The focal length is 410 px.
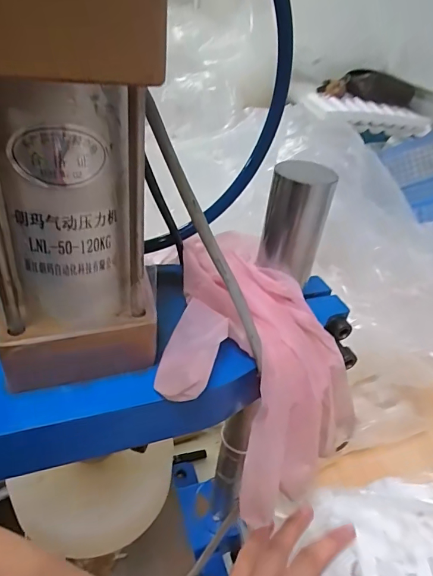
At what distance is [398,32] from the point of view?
133.8cm

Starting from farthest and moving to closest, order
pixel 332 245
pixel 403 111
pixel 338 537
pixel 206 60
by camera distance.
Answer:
pixel 206 60 → pixel 403 111 → pixel 332 245 → pixel 338 537

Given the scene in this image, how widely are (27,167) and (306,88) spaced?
1.554 metres

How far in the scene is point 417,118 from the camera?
124.6cm

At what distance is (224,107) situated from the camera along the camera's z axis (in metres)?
1.062

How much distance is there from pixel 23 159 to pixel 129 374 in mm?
100

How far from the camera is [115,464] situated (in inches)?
9.82

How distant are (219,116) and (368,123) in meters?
0.455

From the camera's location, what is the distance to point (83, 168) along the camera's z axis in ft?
0.412

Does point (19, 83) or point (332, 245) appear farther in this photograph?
point (332, 245)

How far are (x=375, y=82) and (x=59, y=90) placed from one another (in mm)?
1466

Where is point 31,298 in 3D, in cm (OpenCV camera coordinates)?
(-7.1, 0.4, 15.8)

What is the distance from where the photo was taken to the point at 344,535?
0.300 metres

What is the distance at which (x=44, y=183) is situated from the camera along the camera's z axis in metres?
0.126

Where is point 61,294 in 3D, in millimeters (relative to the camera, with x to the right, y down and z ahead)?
(-59, 3, 156)

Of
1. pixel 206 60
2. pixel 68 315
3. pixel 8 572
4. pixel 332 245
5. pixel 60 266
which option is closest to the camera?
pixel 60 266

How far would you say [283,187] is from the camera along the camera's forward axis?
189 mm

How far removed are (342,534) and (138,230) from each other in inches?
11.00

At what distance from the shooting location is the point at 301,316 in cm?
20.4

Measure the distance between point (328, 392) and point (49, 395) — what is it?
0.427 feet

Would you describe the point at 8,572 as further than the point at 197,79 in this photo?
No

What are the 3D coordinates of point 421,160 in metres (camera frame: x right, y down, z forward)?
(0.523, -0.327, 1.052)
